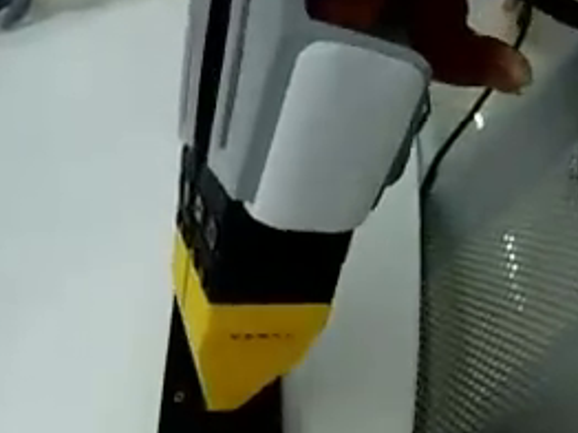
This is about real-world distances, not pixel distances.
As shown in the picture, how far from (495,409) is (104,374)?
138 mm

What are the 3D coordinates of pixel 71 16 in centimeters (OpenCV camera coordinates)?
(-24.4, -24.9, 47.7)

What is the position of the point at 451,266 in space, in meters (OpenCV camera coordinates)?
(0.074, 0.020, 0.203)

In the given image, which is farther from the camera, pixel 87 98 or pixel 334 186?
pixel 87 98

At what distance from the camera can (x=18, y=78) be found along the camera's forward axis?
13.14 inches

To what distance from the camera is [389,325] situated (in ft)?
0.584

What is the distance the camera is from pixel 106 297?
172 mm

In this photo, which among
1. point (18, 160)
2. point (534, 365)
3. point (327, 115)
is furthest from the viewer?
point (18, 160)

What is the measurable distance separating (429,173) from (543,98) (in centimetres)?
8.7

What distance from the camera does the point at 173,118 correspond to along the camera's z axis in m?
0.287

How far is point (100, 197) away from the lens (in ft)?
0.719

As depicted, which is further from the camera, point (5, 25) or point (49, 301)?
point (5, 25)

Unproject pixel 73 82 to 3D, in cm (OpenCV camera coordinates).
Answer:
(-16.1, -11.0, 32.5)

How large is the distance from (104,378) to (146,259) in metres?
0.060

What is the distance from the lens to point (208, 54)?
0.329 ft

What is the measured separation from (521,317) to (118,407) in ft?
0.481

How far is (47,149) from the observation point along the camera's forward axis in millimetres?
250

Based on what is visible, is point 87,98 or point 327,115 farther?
point 87,98

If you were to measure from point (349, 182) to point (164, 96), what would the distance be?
0.267 m

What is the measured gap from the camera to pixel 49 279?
175 millimetres

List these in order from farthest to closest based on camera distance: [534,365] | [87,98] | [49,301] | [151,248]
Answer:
[87,98], [151,248], [49,301], [534,365]

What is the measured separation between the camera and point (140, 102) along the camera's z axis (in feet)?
0.991

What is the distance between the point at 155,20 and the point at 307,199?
46.2 cm
